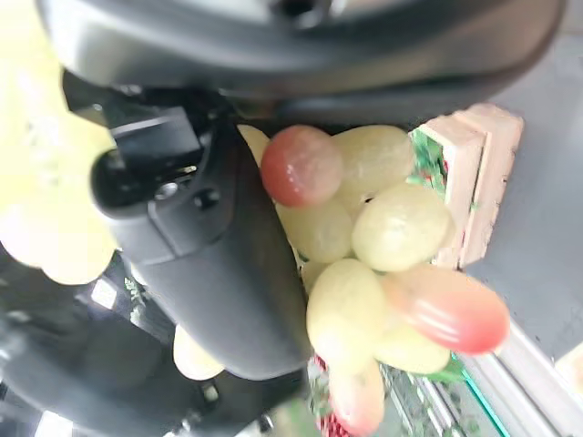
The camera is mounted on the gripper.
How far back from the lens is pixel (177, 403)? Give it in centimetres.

Depth: 12.8 centimetres.

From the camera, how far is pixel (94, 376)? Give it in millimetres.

Depth: 101 millimetres.

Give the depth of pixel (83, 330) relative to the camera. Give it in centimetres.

The camera is 10.4 centimetres from pixel (83, 330).

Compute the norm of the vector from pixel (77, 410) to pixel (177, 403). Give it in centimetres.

Roughly 4.1 centimetres in a straight line.

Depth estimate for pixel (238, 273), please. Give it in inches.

2.4 inches.

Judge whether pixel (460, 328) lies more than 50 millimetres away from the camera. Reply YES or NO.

YES

